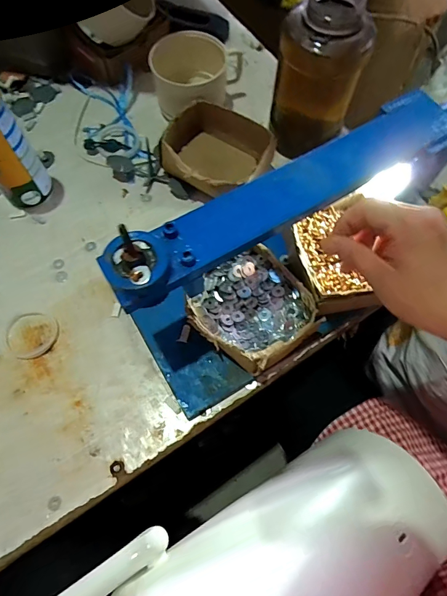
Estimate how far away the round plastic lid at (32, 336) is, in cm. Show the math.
Edges: (5, 336), (58, 336)
Actual span ~ 6.3 cm
Span in pixels = 58 - 5 = 53 px
Focal length ~ 370 px
Distance from the camera = focal length * actual span / span in pixels = 370 * 6.3 / 53 = 44.0 cm
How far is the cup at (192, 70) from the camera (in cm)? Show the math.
Edges: (174, 32), (174, 119)
Actual span ~ 12.5 cm
Span in pixels = 119 - 32 = 87 px
Distance from the camera = focal length * actual span / span in pixels = 370 * 12.5 / 87 = 53.2 cm
